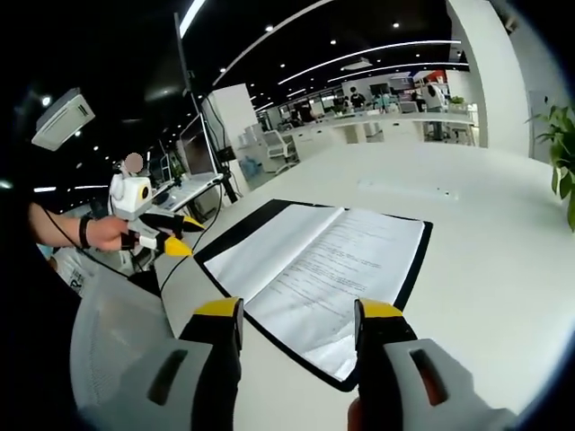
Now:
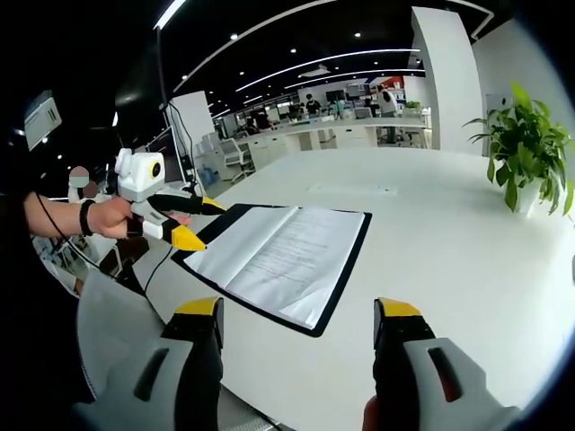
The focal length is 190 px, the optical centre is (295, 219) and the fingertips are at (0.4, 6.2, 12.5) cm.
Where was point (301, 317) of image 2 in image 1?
[331, 366]
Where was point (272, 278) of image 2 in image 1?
[304, 304]
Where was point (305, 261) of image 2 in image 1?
[348, 285]
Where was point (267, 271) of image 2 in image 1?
[298, 294]
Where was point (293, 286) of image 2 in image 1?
[329, 321]
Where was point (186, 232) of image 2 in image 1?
[177, 242]
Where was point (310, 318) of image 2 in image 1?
[342, 369]
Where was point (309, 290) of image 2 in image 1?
[347, 330]
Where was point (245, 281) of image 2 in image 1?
[269, 303]
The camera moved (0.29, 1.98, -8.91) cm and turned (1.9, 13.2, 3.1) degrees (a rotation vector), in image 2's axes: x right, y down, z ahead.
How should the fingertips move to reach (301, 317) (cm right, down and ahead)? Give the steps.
Same point in image 1: (331, 366)
Lens distortion: too large to triangulate
Depth by eye ≈ 24.4 cm
Right of the camera ≈ 0.9 cm
Down from the camera ≈ 13.9 cm
From the fingertips = (right, down, depth) - fingertips = (0.9, 13.9, 24.4) - (0.4, 6.2, 12.5) = (0.5, 7.7, 11.9) cm
Between the fingers? no
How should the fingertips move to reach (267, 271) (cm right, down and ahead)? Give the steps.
Same point in image 1: (298, 294)
Lens distortion: small
Without the rotation = (298, 294) rotated by (-1.9, -13.2, -3.1) degrees = (258, 304)
Shift in y = 304 - 271 = 33 px
Pixels from centre = 304 - 219 = 85 px
Depth = (focal length * move down - pixels from centre * move ahead) / shift = (190 * 1.98 - 85 * (-8.91)) / 33 = (376.2 - (-757.35)) / 33 = 1133.55 / 33 = 34.4 cm
Right of the camera ≈ -5.2 cm
Down from the camera ≈ 9.8 cm
From the fingertips = (right, down, depth) - fingertips = (-5.2, 9.8, 34.4) - (0.4, 6.2, 12.5) = (-5.6, 3.6, 21.9) cm
Between the fingers? no
